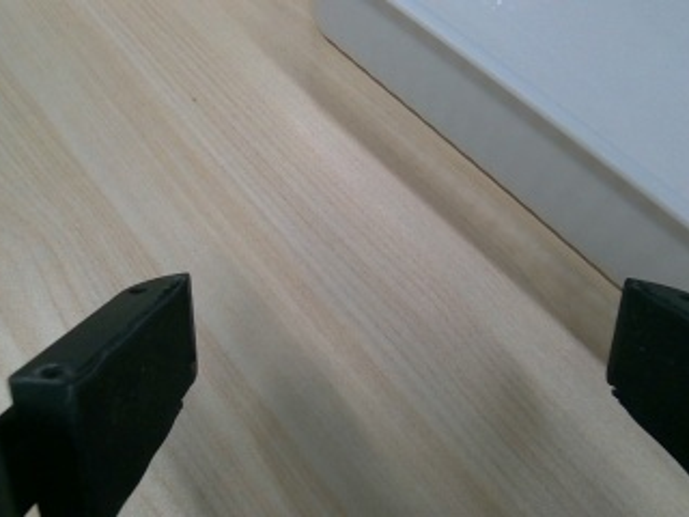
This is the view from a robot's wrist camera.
Pick the nearer of the spot at <554, 281> and the spot at <1, 143>. The spot at <554, 281>.
